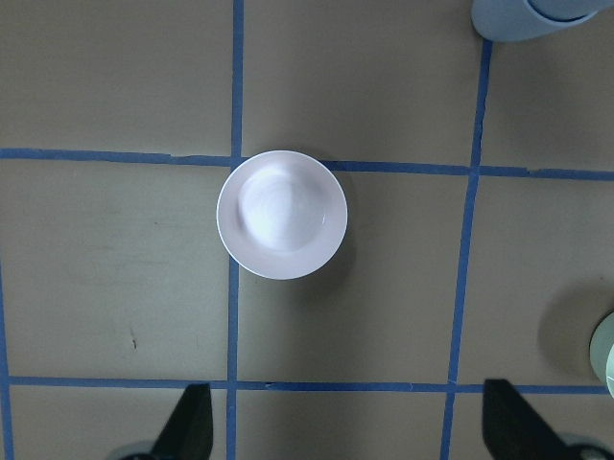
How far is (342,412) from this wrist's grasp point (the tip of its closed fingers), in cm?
36.2

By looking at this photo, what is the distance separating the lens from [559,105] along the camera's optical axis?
17.47 inches

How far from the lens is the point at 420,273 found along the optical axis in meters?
0.468

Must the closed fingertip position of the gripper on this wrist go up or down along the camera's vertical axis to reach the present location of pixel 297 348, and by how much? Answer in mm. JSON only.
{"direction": "down", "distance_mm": 70}

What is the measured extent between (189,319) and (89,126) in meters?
0.218

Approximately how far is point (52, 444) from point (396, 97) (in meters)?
0.524

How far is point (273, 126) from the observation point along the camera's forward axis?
438mm

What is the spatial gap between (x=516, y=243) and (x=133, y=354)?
42.1 centimetres

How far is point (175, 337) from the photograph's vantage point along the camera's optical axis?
0.471m

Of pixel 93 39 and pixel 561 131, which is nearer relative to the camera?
pixel 93 39

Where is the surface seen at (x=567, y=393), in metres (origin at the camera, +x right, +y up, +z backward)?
(0.287, -0.184, -0.496)

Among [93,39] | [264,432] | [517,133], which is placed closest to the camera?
[93,39]

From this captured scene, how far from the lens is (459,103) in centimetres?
44.0

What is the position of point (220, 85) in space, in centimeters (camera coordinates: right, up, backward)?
(-8.8, 13.9, -43.0)

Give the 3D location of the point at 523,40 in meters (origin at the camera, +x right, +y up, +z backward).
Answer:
(0.207, 0.185, -0.432)

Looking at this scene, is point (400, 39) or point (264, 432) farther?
point (264, 432)

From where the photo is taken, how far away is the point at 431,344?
482mm

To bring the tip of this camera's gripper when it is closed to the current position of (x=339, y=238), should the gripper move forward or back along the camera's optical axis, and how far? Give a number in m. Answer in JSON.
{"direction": "forward", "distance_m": 0.263}

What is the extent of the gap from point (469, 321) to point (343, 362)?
5.62 inches

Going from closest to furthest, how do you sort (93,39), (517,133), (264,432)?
(93,39) < (517,133) < (264,432)

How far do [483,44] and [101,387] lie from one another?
0.530m

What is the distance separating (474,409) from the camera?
19.54 inches

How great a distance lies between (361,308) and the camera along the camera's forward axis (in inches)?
18.59

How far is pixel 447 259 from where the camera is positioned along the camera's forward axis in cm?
46.6

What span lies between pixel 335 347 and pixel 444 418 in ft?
0.496

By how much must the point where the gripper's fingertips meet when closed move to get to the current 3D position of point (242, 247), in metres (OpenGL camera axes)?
(-0.080, 0.040, -0.280)
